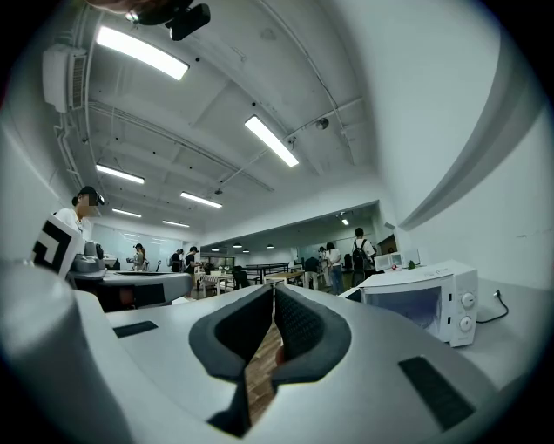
What depth does the camera see the spot at (x=250, y=208) at? A rough figure will do.
Roughly 4.6 m from the viewpoint.
How far away from the viewer does the spot at (x=275, y=124) sit? A rough figure will do.
Maybe 2.0 m.
What's the distance to the spot at (x=223, y=175) from the camera position? A rough figure will do.
Close to 3.5 m.
how far is the spot at (x=275, y=124) from the spot at (x=290, y=269) in real life
A rough figure will do.
Around 4.2 m, point to point.
Please tell me the depth of the spot at (x=347, y=201) as seen from the camera. A rough figure will do.
About 2.7 m.
In terms of depth, which comes first from the camera: the spot at (x=233, y=243) or the spot at (x=290, y=269)?
It's the spot at (x=290, y=269).
